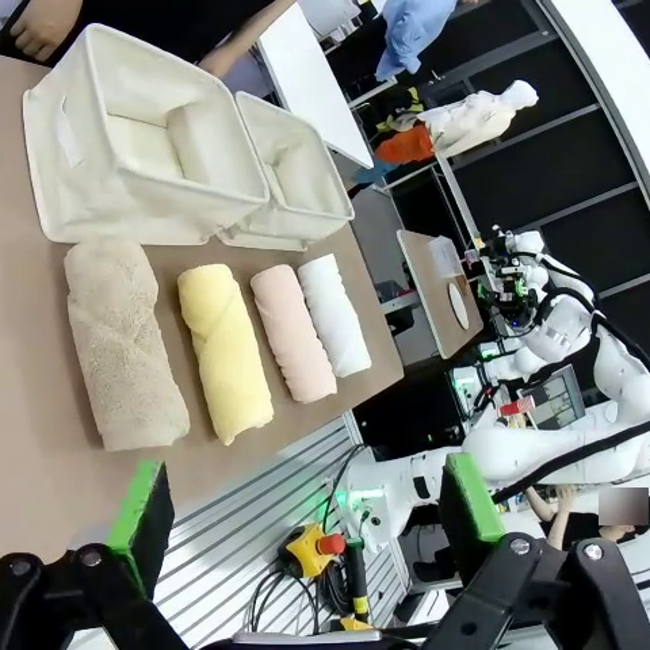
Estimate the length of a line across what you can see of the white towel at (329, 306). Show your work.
Actual size: about 21.5 cm
Endpoints: (312, 260), (355, 371)
Apparent size = sqrt((355 - 312)^2 + (371 - 260)^2) = 119 px
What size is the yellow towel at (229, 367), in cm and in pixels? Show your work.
Actual size: about 20.3 cm
Endpoints: (202, 267), (247, 428)
Apparent size = sqrt((247 - 202)^2 + (428 - 267)^2) = 167 px
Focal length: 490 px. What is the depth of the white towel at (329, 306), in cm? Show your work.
Depth = focal length * actual size / apparent size = 490 * 21.5 / 119 = 88.5 cm
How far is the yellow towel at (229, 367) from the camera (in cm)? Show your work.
Depth = focal length * actual size / apparent size = 490 * 20.3 / 167 = 59.6 cm
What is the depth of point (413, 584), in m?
1.203
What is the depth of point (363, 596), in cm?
90.7
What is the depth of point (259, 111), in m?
0.797
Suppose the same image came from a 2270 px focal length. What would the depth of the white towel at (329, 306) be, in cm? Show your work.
Depth = focal length * actual size / apparent size = 2270 * 21.5 / 119 = 410.1 cm
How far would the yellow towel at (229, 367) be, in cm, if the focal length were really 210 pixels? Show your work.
Depth = focal length * actual size / apparent size = 210 * 20.3 / 167 = 25.5 cm
